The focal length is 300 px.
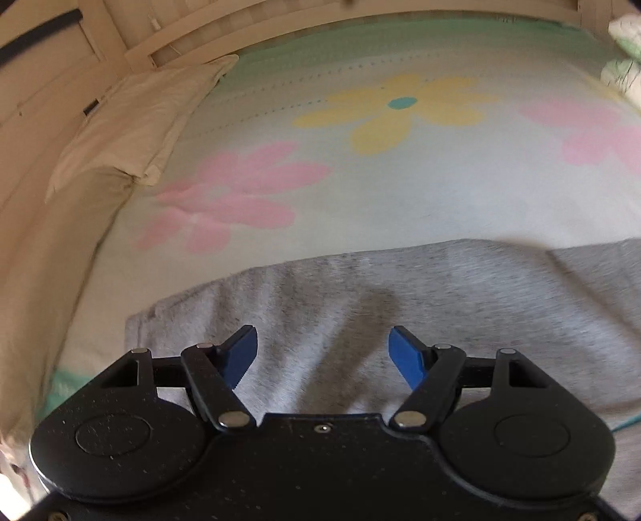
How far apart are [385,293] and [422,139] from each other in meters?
0.229

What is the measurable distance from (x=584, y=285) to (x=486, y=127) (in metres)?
0.253

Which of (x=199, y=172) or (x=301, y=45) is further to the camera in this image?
(x=301, y=45)

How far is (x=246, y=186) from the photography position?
1.212ft

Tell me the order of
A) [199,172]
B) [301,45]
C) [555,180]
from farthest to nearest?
1. [301,45]
2. [199,172]
3. [555,180]

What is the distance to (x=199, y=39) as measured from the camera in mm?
749

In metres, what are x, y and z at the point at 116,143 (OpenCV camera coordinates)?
(-0.445, -0.257, 0.474)

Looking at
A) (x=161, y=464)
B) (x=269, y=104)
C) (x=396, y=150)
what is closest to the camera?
(x=161, y=464)

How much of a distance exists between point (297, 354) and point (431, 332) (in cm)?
9.6

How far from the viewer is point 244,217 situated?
0.335 metres

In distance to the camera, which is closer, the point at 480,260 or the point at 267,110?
the point at 480,260

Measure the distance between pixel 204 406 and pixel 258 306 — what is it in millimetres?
176

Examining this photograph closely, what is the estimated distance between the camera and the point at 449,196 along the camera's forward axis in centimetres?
28.1

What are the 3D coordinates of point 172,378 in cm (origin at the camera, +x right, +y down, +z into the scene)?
(-5.5, 3.9, 9.1)

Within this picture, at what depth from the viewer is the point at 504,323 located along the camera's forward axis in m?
0.193

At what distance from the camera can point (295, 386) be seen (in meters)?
0.187

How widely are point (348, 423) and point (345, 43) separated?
878mm

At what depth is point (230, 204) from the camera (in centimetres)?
35.6

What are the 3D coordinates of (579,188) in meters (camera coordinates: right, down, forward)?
(0.280, -0.087, 0.243)

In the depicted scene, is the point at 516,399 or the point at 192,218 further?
the point at 192,218

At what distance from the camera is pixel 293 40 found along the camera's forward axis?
77.8 cm

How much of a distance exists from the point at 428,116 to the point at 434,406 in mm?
412

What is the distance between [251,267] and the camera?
26.4cm
